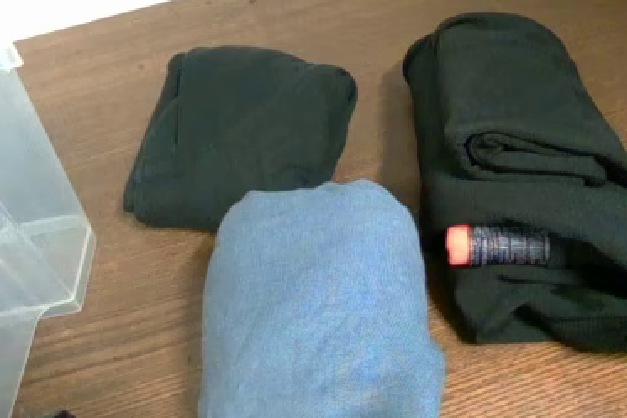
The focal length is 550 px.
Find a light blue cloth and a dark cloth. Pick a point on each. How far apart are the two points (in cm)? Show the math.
Light blue cloth: pixel (321, 383), depth ≈ 18.3 cm
Dark cloth: pixel (523, 160), depth ≈ 25.9 cm
Difference across the image ≈ 12.7 cm
Depth difference = 25.9 - 18.3 = 7.6 cm
Distance = √(difference across the image² + depth difference²) = √(12.7² + 7.6²) = 14.8 cm
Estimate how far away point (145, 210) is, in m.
0.31
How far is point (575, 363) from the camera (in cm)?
24.1
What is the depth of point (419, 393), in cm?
18.3
